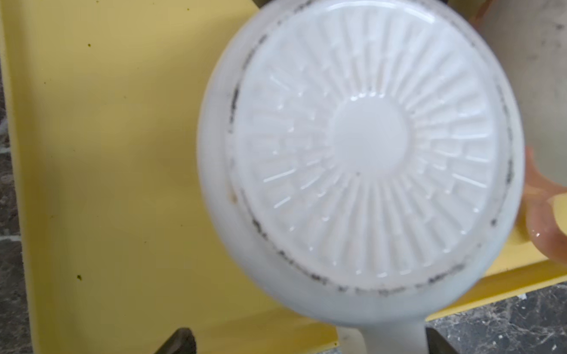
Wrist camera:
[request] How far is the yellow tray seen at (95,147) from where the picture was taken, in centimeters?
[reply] 15.7 cm.
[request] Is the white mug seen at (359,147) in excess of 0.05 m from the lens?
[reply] Yes.
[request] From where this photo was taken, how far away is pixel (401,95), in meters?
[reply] 0.074 m.
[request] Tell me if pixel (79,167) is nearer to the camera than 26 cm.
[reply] Yes.
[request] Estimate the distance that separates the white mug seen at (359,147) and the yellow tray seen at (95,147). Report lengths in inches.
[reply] 5.7 in.
